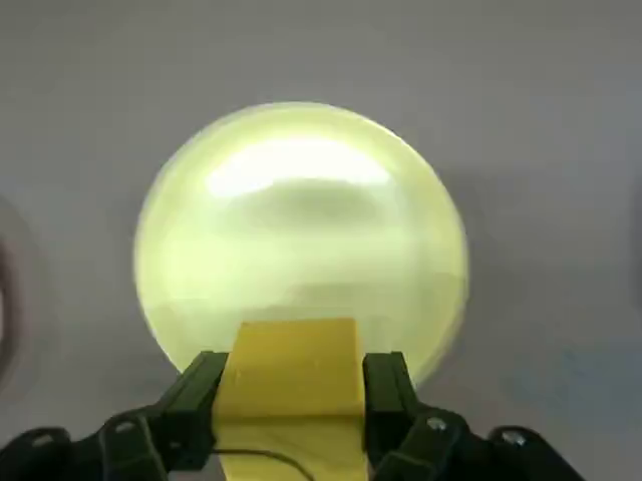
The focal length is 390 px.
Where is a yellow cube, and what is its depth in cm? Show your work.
Location: (293, 382)
Endpoints: (213, 406), (364, 398)
Apparent span = sqrt((364 - 213)^2 + (406 - 398)^2) = 151 px
Actual span ≈ 4.4 cm
Distance from the camera = focal length * actual span / apparent span = 390 * 4.4 / 151 = 11.4 cm
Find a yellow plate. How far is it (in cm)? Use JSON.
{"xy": [301, 230], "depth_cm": 23.2}
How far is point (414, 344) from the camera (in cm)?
23.6
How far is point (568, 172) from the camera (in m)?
0.232
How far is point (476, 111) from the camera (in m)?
0.227
